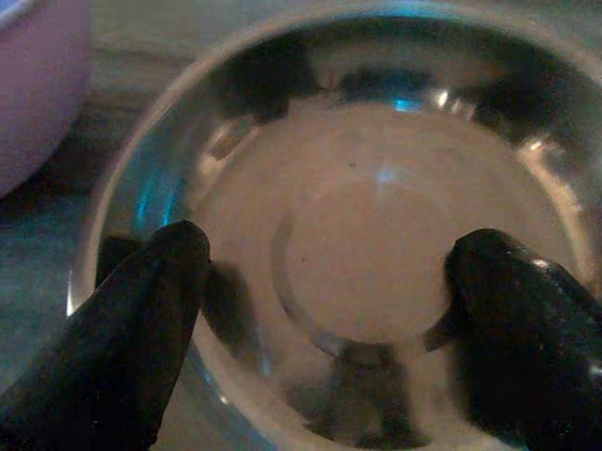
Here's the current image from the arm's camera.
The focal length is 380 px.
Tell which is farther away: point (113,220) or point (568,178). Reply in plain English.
Between point (113,220) and point (568,178), the greater distance from the camera belongs to point (568,178).

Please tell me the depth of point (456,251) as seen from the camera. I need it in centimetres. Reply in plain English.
Looking through the camera, point (456,251) is about 10.0cm away.

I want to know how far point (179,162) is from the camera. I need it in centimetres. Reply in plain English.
Measured from the camera, point (179,162) is 11.3cm away.

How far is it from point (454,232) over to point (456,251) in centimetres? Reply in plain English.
The straight-line distance between point (454,232) and point (456,251) is 1.2cm.

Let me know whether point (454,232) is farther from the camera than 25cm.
No

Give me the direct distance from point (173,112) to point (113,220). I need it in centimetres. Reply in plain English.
Between point (173,112) and point (113,220), the distance is 3.5cm.

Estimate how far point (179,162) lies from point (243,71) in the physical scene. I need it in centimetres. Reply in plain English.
Point (179,162) lies at a distance from point (243,71) of about 3.4cm.

